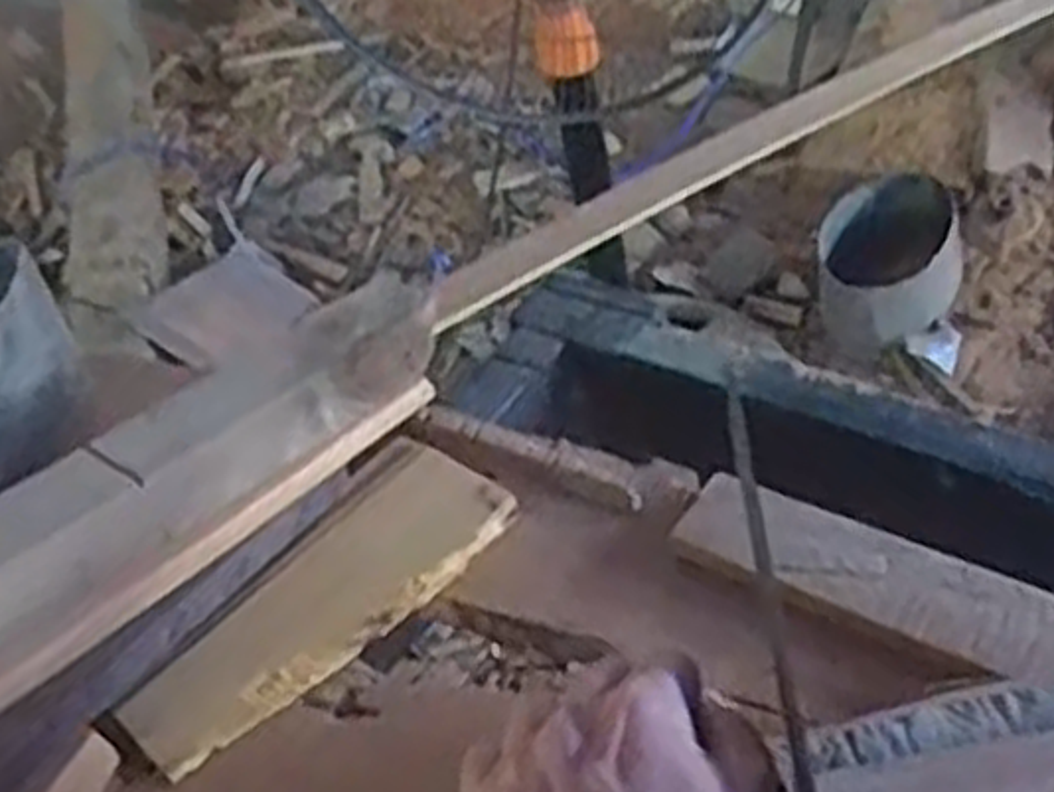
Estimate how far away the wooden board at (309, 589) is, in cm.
62.0
